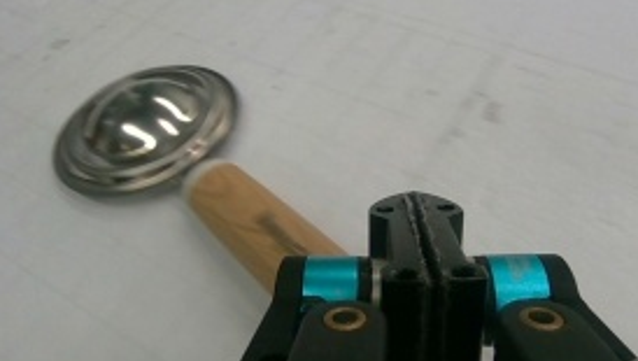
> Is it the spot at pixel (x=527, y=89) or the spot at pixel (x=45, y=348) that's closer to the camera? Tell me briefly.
Should be the spot at pixel (x=45, y=348).
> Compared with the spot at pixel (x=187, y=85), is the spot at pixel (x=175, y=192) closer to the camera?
yes
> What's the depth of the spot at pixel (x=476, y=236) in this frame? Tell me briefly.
Around 0.156 metres.
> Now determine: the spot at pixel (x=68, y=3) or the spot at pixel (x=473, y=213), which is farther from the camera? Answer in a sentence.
That's the spot at pixel (x=68, y=3).
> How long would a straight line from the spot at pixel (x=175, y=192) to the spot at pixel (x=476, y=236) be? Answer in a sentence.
They're about 0.105 metres apart.
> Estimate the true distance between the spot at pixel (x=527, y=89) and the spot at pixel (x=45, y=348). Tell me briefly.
Close to 0.188 metres.
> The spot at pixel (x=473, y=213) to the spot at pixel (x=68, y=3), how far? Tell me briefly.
Straight line: 0.228 metres.
